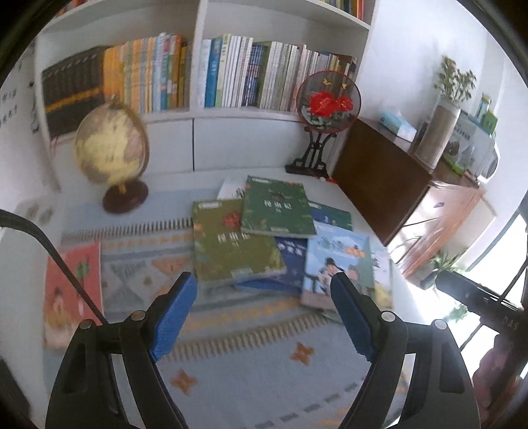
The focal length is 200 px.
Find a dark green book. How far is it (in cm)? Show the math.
Pixel: (277, 209)
Opposite edges: (243, 204), (310, 211)
Size in pixels = √((310 - 243)² + (211 - 204)²) = 67 px
True size ≈ 16.6 cm
Distance = focal length × true size / size in pixels = 200 × 16.6 / 67 = 49.6 cm
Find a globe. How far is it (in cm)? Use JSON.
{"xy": [111, 143], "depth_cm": 28.6}
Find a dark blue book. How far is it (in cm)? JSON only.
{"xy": [213, 87], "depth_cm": 46.5}
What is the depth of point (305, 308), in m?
0.344
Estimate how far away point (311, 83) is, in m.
0.458
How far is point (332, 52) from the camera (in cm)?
45.0
